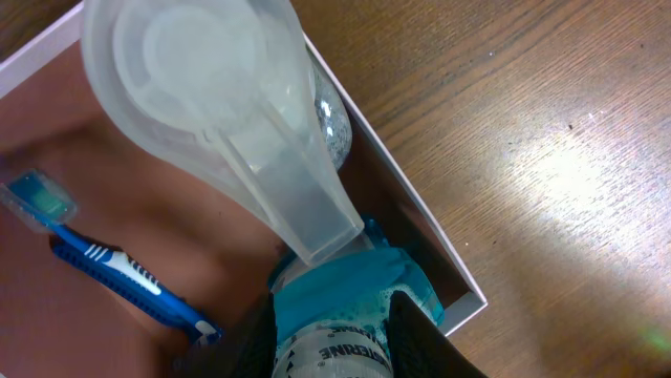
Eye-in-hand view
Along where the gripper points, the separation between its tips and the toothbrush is 105 millimetres.
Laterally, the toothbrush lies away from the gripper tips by 178 millimetres left.
